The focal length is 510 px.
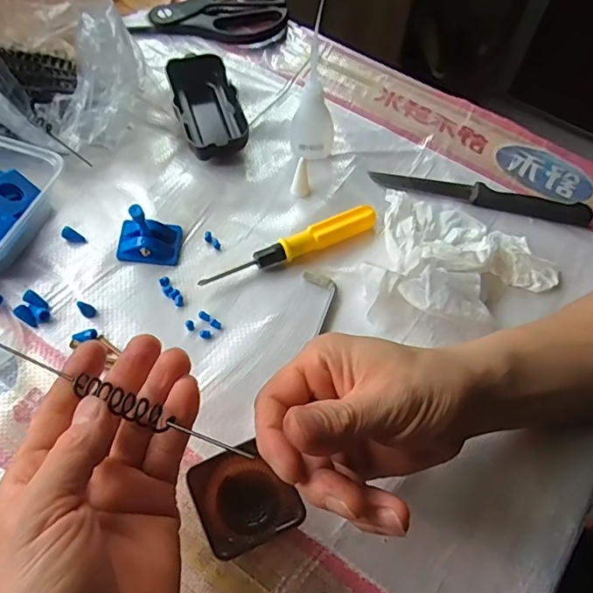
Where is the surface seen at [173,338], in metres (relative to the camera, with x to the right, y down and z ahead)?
(-0.085, 0.032, 0.352)

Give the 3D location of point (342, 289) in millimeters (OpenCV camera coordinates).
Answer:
(35, -3, 380)

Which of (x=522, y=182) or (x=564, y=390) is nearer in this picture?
(x=564, y=390)

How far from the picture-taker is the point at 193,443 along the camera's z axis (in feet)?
1.016

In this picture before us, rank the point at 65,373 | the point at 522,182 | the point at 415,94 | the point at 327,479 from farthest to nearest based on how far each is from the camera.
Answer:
1. the point at 415,94
2. the point at 522,182
3. the point at 65,373
4. the point at 327,479

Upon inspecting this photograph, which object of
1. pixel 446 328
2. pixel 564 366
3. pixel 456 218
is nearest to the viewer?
pixel 564 366

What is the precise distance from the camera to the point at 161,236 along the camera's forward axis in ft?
1.257

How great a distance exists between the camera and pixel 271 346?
13.72 inches

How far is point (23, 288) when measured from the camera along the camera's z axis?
369 mm

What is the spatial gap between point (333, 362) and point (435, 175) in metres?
0.258

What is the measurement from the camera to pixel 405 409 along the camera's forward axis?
0.222 m

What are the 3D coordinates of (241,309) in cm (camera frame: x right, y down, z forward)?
(-3.9, 1.2, 36.5)

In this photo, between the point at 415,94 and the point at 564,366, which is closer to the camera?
the point at 564,366

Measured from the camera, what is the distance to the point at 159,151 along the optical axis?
451 mm

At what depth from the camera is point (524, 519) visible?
296 millimetres

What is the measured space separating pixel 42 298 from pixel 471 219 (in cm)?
32.2

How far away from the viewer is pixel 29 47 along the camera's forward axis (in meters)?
0.484

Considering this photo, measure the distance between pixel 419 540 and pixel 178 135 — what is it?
0.362m

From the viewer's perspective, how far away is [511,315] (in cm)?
37.6

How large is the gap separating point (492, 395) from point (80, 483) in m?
0.200

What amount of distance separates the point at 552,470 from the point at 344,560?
14.6 centimetres

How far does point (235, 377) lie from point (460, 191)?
0.811 feet

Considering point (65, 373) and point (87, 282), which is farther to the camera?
point (87, 282)
